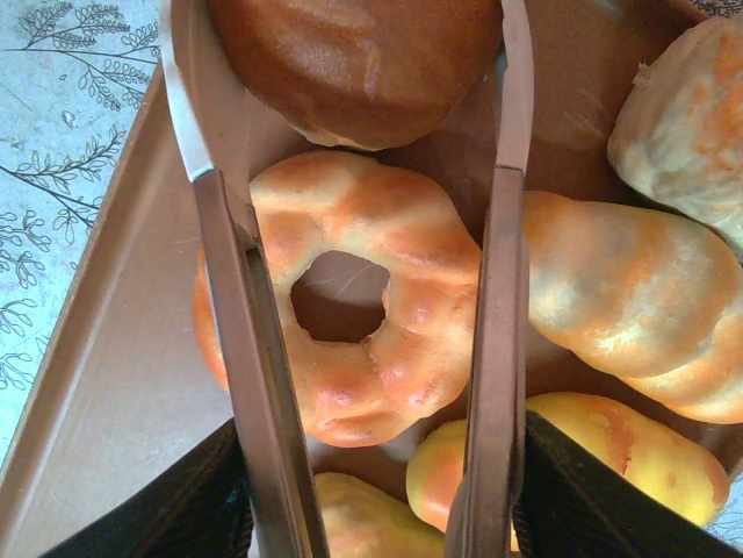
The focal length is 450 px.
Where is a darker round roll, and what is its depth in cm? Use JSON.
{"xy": [348, 58], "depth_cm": 11.5}
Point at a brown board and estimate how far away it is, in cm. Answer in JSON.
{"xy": [110, 349], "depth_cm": 17.6}
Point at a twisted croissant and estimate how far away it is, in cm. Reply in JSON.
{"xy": [615, 291], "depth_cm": 14.2}
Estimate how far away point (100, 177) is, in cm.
16.6
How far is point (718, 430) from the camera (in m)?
0.19
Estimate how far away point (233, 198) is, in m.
0.10
